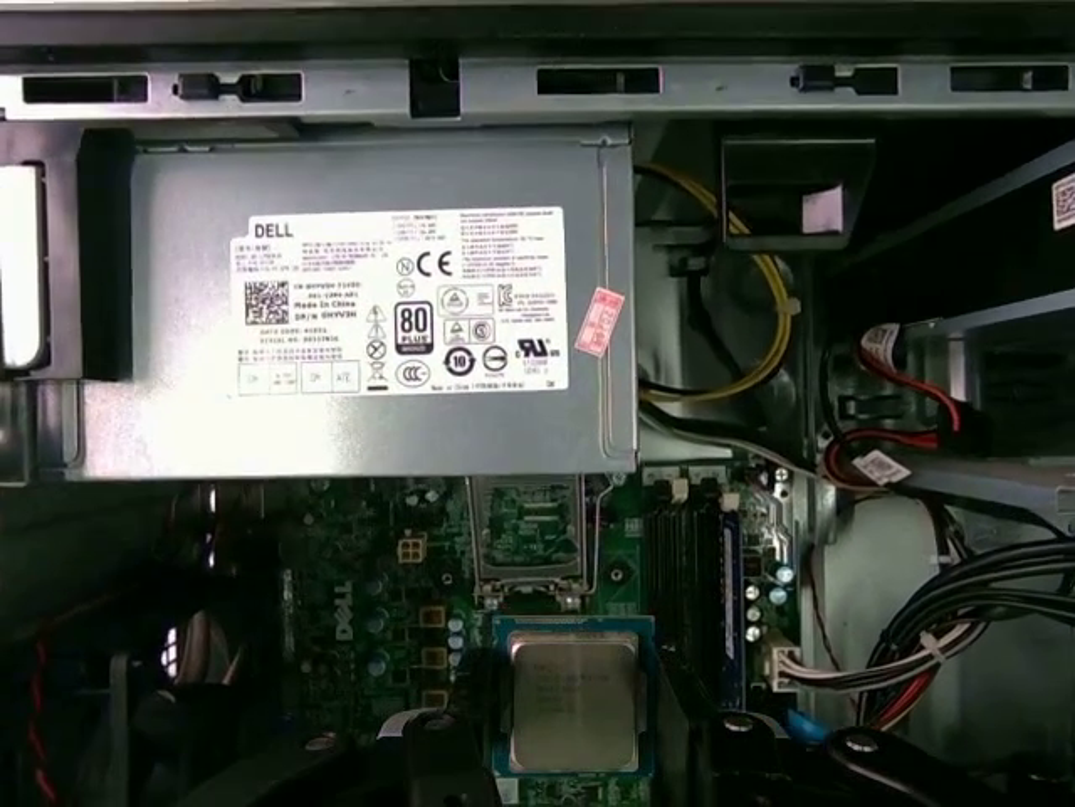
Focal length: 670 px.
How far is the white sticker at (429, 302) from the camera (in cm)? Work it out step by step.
Actual span ~ 7.7 cm
Opposite edges: (233, 308), (564, 298)
Apparent span = sqrt((564 - 233)**2 + (308 - 298)**2) = 331 px
Distance = focal length * actual span / apparent span = 670 * 7.7 / 331 = 15.6 cm
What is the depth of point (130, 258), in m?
0.153
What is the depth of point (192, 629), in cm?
20.6
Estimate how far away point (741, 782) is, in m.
0.092
